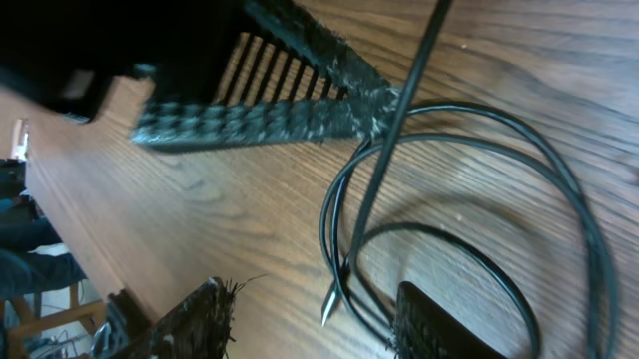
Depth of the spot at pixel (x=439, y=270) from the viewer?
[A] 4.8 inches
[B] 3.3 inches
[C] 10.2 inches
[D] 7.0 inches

[D]

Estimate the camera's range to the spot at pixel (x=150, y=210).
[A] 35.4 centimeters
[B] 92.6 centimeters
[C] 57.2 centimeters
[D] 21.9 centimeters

[A]

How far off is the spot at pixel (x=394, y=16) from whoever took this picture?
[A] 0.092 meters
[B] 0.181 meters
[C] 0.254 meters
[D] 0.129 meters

[B]

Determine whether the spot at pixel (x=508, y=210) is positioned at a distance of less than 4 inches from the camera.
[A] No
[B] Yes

[A]

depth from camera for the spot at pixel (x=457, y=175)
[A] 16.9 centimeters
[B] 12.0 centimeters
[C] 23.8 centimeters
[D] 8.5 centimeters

[A]

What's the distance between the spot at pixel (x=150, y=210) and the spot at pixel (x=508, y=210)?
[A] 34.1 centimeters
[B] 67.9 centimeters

[A]

